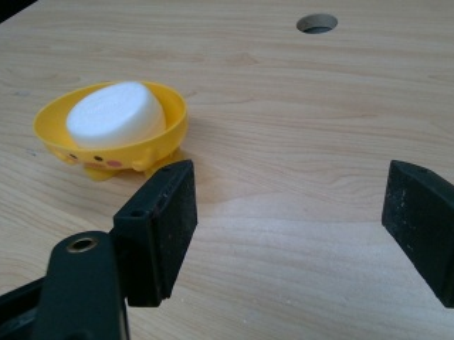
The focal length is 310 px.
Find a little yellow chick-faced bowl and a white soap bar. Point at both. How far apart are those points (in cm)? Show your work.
Little yellow chick-faced bowl: pixel (142, 155), depth ≈ 21.0 cm
White soap bar: pixel (115, 118), depth ≈ 20.9 cm
Gap across the image ≈ 3.1 cm
Depth gap = 21.0 - 20.9 = 0.1 cm
Straight-line distance = sqrt(gap across the image^2 + depth gap^2) = sqrt(3.1^2 + 0.1^2) = 3.1 cm
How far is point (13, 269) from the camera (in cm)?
22.0
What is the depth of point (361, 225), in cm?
20.4
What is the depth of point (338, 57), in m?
0.326
